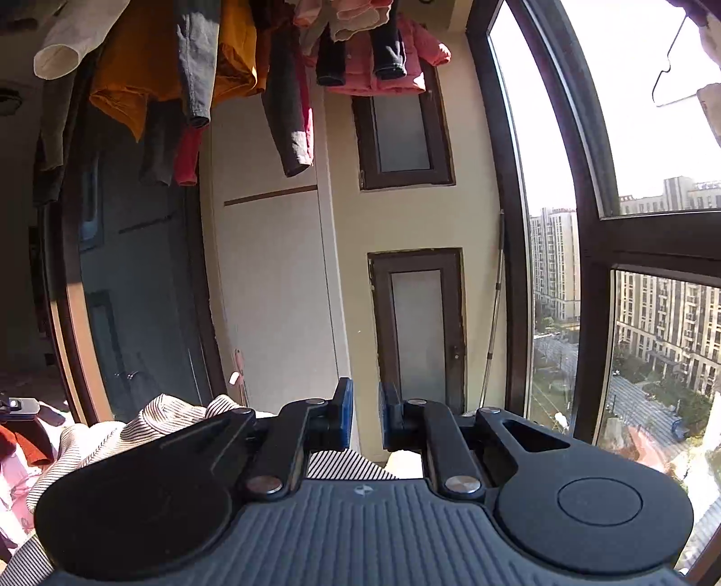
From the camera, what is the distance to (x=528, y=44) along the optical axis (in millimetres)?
665

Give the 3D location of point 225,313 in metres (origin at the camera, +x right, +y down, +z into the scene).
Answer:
(-0.703, 0.040, 1.627)

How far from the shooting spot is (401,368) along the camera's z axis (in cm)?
164.9

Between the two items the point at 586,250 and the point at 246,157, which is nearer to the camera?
the point at 586,250

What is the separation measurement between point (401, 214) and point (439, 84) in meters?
0.702

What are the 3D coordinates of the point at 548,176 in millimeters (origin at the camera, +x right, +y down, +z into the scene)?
(709, -494, 1088)

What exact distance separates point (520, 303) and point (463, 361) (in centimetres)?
39.2

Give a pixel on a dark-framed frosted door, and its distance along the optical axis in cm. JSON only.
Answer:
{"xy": [417, 325], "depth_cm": 160.4}

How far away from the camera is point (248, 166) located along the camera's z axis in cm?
149.5

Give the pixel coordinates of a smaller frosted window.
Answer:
(402,131)

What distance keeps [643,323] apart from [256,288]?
1562mm

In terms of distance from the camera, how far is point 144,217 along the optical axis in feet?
4.869

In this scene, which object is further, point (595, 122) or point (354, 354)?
point (354, 354)

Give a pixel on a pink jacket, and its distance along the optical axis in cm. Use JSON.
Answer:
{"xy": [362, 66], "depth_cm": 109.2}

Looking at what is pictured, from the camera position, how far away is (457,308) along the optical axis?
154.5cm

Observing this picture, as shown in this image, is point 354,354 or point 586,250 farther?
point 354,354

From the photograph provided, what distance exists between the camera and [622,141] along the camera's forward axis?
0.575 metres

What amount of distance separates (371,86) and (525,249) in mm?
964

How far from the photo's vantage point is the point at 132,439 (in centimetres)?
29.0

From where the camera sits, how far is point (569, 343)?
1078 millimetres
